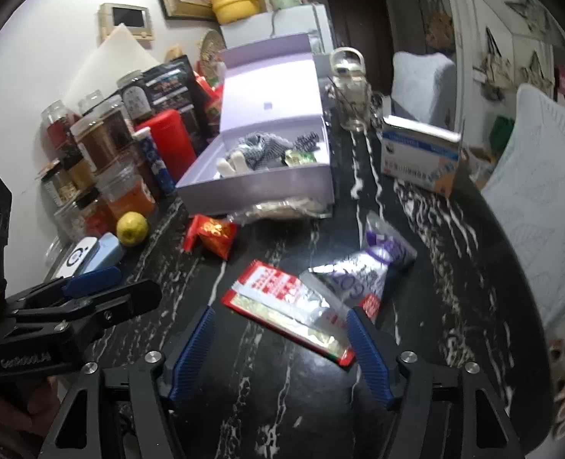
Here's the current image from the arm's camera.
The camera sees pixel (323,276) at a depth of 0.171 meters.
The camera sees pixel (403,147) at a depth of 0.285 meters.
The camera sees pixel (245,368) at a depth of 0.169 meters.
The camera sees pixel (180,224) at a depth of 0.347 meters.
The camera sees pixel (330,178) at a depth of 0.285 meters.
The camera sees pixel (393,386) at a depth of 0.059 meters.
